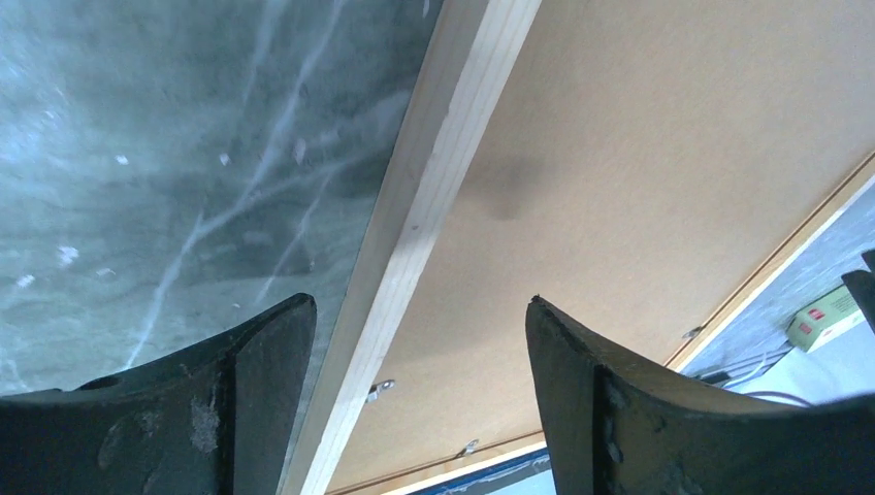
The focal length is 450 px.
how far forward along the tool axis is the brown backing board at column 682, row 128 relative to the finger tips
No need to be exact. Around 7 cm
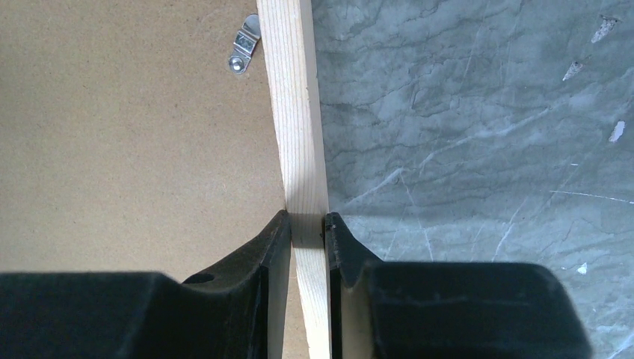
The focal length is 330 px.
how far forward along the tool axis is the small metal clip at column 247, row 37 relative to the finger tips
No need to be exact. Around 4 cm
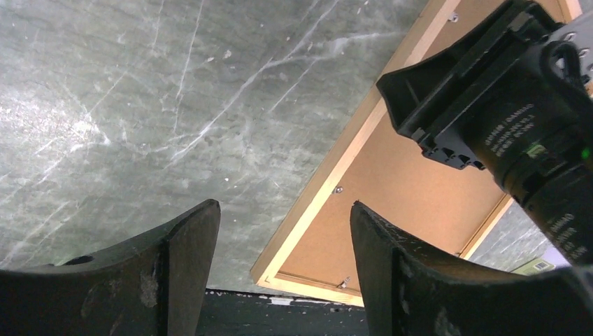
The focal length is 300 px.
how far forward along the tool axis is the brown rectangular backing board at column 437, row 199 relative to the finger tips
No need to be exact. Around 14 cm
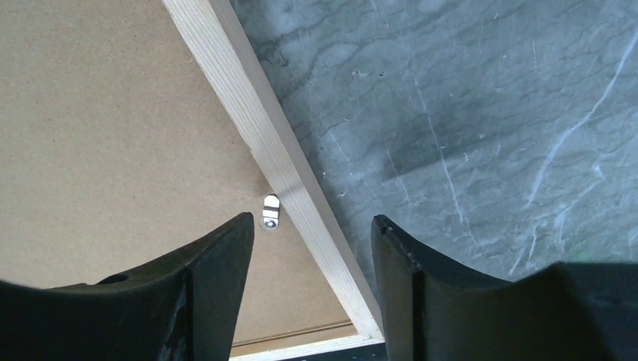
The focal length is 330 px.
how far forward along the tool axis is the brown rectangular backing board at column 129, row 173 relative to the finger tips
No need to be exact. Around 2 cm
